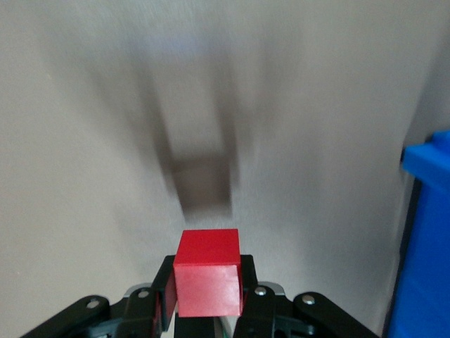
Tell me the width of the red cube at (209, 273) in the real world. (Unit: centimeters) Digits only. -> 3.4
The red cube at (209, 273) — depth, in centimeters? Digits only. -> 13.9
